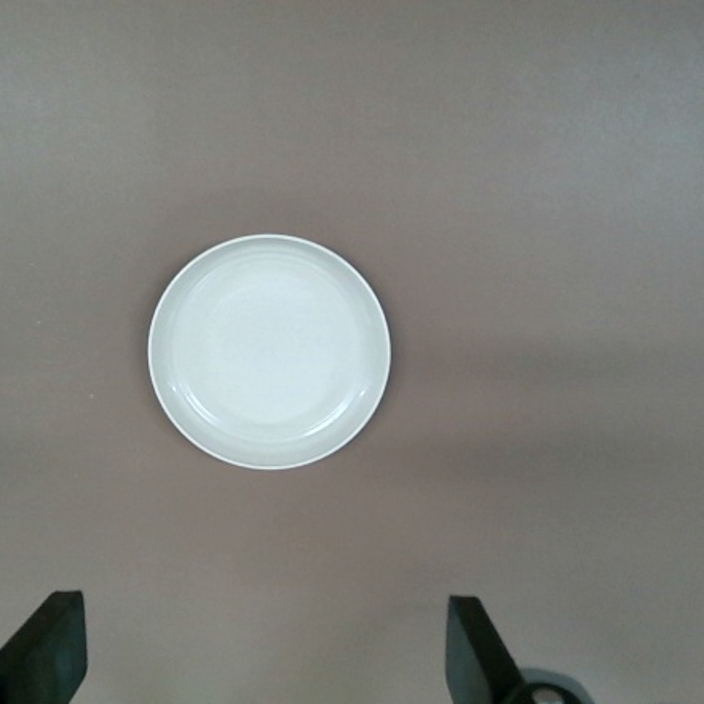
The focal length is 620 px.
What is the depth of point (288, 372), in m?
0.531
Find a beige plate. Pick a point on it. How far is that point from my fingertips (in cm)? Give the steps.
Where the fingertips would meet: at (271, 610), depth ≈ 16.4 cm
Beige plate: at (267, 350), depth ≈ 52.5 cm
Ahead = object depth - fingertip depth = 52.5 - 16.4 = 36.1 cm
Right of the fingertips ≈ -2.7 cm
Down from the fingertips ≈ -9.0 cm
Straight-line distance = sqrt(ahead^2 + right^2 + down^2) = sqrt(36.1^2 + (-2.7)^2 + (-9.0)^2) = 37.3 cm
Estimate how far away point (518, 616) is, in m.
0.612
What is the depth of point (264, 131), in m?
0.480
